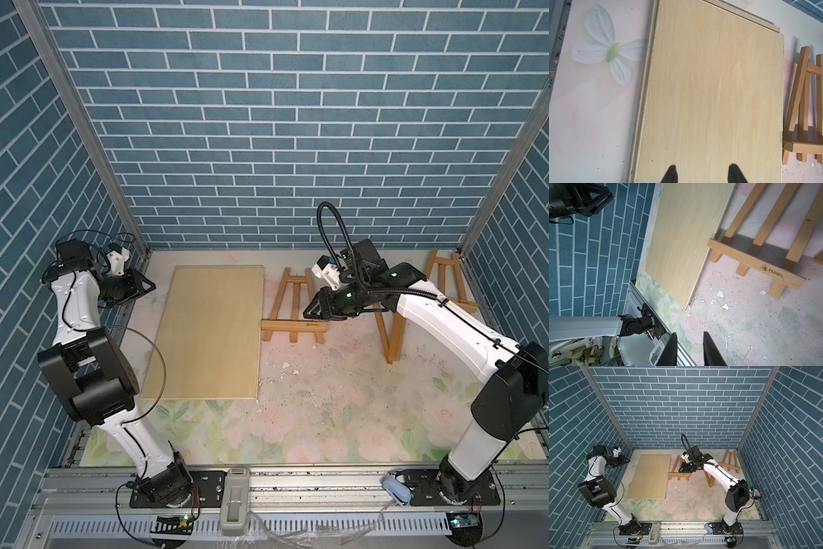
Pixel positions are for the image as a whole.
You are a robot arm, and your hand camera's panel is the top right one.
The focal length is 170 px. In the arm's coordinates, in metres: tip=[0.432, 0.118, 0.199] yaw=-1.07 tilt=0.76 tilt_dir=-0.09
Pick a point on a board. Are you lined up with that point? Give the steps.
Board: at (713, 93)
Going straight down, the gripper lands at: (647, 125)
Gap right in the image ≈ 0.114 m
Gap up in the image ≈ 0.045 m
Image right, in the arm's axes = (cos(yaw), sin(yaw)) = (cos(-1.07), sin(-1.07)) = (0.480, -0.877)
Image up, in the arm's axes = (-sin(yaw), cos(yaw)) = (0.877, 0.480)
Move = gap right · image right + gap up · image up = 0.114 · (0.480, -0.877) + 0.045 · (0.877, 0.480) = (0.094, -0.078) m
Goal = tip + move = (0.432, 0.118) + (0.094, -0.078) = (0.526, 0.040) m
Length of the move = √(0.094² + (-0.078)²) = 0.122 m
Lined up (within 0.02 m)? 0.122 ≥ 0.02, so no
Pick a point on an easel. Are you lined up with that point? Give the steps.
Easel: at (804, 114)
Going straight down, the gripper lands at: (647, 125)
Gap right in the image ≈ 0.393 m
Gap up in the image ≈ -0.004 m
Image right, in the arm's axes = (cos(yaw), sin(yaw)) = (cos(-1.07), sin(-1.07)) = (0.480, -0.877)
Image up, in the arm's axes = (-sin(yaw), cos(yaw)) = (0.877, 0.480)
Move = gap right · image right + gap up · image up = 0.393 · (0.480, -0.877) + (-0.004) · (0.877, 0.480) = (0.185, -0.347) m
Goal = tip + move = (0.432, 0.118) + (0.185, -0.347) = (0.617, -0.229) m
Length of the move = √(0.185² + (-0.347)²) = 0.393 m
Lined up (within 0.02 m)? 0.393 ≥ 0.02, so no
